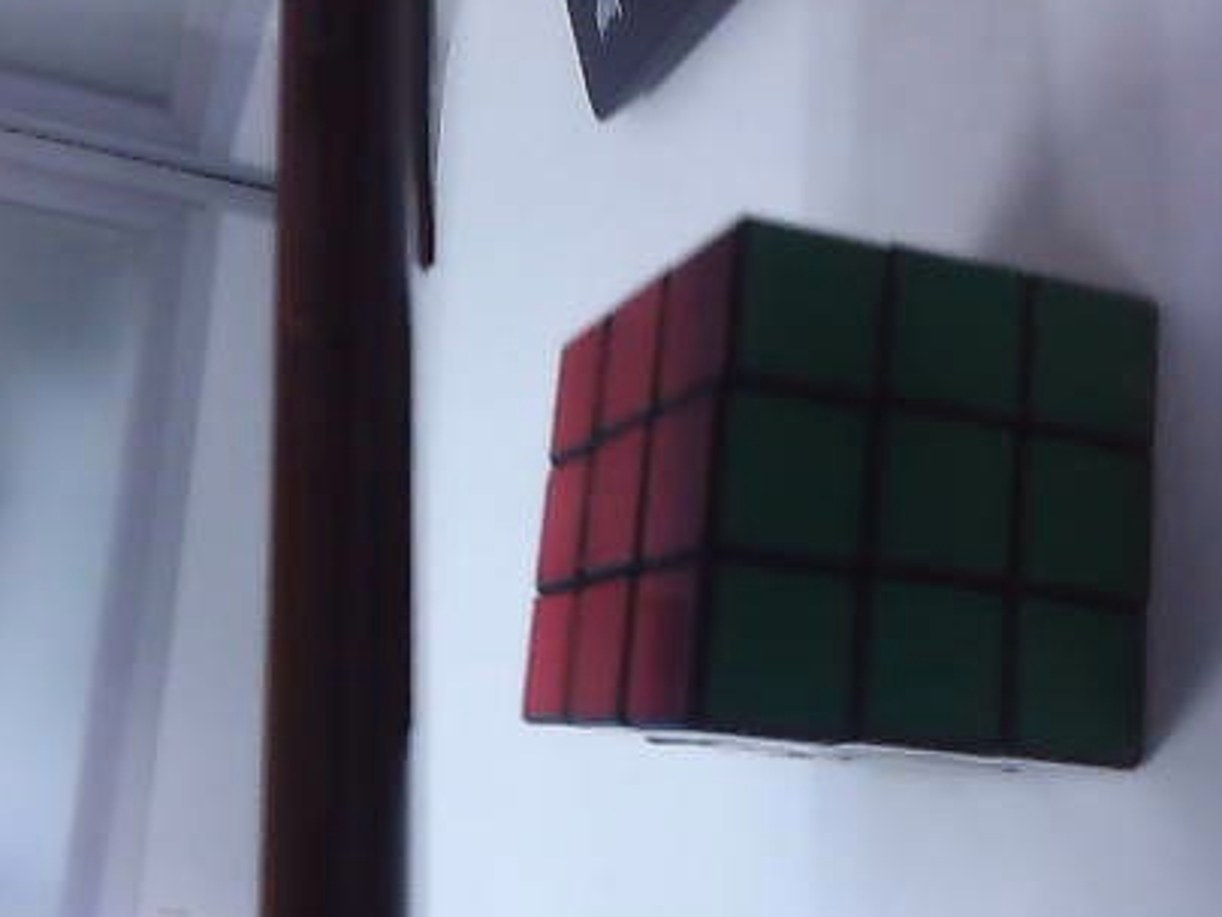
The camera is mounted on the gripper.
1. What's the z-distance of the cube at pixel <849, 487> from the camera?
Depth: 15.2 centimeters.
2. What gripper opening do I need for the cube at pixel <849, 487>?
Probably around 7.6 centimeters.
